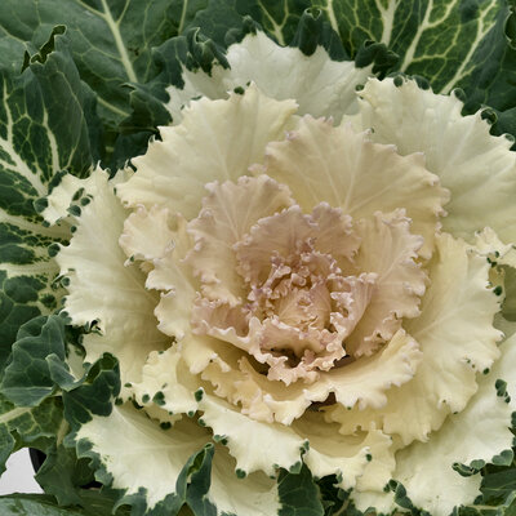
Relative to the camera, the ruffled leaf @ 109,284 sits at a depth of 55.8 cm.
Relative to the camera, the spot at 306,54 sits at a depth of 60.0 cm.
Relative to the camera, the central rosette core @ 301,281 sits at a depth of 57.8 cm.
Relative to the camera, the spot at 256,287 sits at a depth of 57.7 cm.
Relative to the camera, the spot at 94,201 sits at a depth of 56.5 cm.
